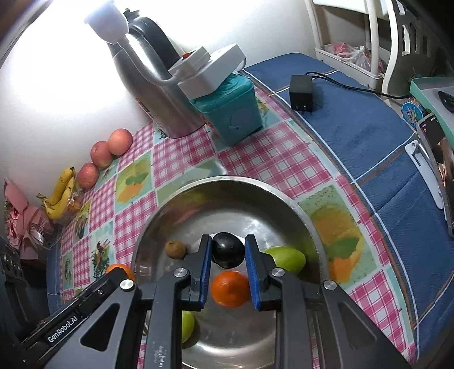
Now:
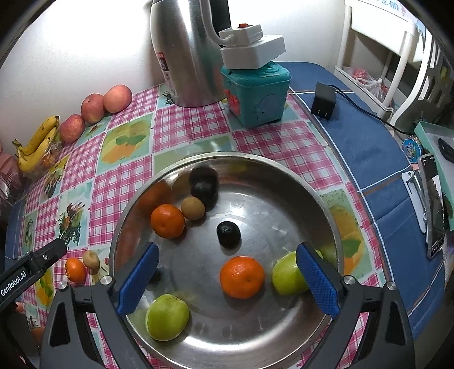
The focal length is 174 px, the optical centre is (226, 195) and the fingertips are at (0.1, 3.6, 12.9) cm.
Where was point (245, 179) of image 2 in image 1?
[229, 199]
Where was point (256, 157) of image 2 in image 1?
[232, 178]
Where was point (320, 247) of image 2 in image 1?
[305, 252]
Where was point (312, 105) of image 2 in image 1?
[290, 102]
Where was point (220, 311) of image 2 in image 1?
[222, 319]
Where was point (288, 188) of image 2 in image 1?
[266, 199]
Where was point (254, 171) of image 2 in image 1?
[234, 190]
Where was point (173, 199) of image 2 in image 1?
[175, 227]
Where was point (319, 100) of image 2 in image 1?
[295, 95]
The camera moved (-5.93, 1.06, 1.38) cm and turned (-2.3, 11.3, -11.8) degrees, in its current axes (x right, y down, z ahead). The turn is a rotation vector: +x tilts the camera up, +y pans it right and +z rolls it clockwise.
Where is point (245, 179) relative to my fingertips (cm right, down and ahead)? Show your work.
In image 1: (229, 199)
Lens distortion: small
Without the rotation = (229, 199) rotated by (2.3, -11.3, 11.8) degrees = (194, 189)
Parallax in x = 194 − 245 = -51 px
Pixels from centre = 194 − 226 = -32 px
Depth = (focal length × move right − pixels from centre × move ahead) ÷ parallax = (174 × (-5.93) − (-32) × 1.38) ÷ (-51) = (-1031.82 − (-44.16)) ÷ (-51) = -987.66 ÷ (-51) = 19.4 cm
Right of the camera = (x − centre x) × depth ÷ focal length = (245 − 226) × 19.4 ÷ 174 = 2.1 cm
Down from the camera = (y − centre y) × depth ÷ focal length = (179 − 195) × 19.4 ÷ 174 = -1.8 cm
From the fingertips = (right, down, depth) − fingertips = (2.1, -1.8, 19.4) − (0.1, 3.6, 12.9) = (2.0, -5.4, 6.5) cm
Between the fingers? no
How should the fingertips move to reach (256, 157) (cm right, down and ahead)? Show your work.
In image 1: (232, 178)
Lens distortion: small
Without the rotation = (232, 178) rotated by (2.3, -11.3, 11.8) degrees = (202, 169)
Parallax in x = 202 − 256 = -54 px
Pixels from centre = 202 − 226 = -24 px
Depth = (focal length × move right − pixels from centre × move ahead) ÷ parallax = (174 × (-5.93) − (-24) × 1.38) ÷ (-54) = (-1031.82 − (-33.12)) ÷ (-54) = -998.7 ÷ (-54) = 18.5 cm
Right of the camera ≈ 3.4 cm
Down from the camera ≈ -4.1 cm
From the fingertips = (right, down, depth) − fingertips = (3.4, -4.1, 18.5) − (0.1, 3.6, 12.9) = (3.3, -7.7, 5.6) cm
Between the fingers? no
